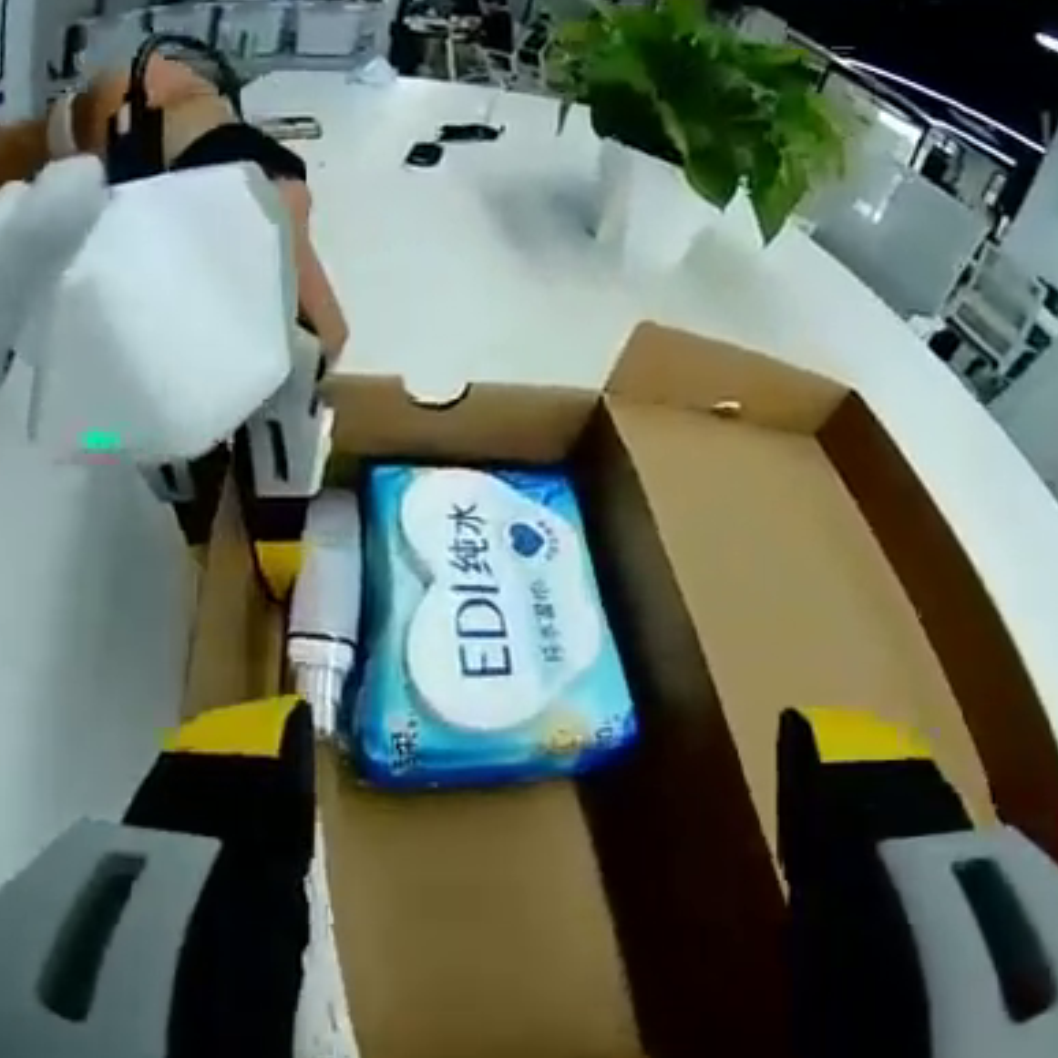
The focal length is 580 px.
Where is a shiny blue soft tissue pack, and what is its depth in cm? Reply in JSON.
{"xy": [490, 673], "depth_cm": 18.3}
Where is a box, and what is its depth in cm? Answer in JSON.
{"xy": [564, 936], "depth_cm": 16.8}
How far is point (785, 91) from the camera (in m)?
0.45
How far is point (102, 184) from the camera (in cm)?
9.3
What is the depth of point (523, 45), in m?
4.42
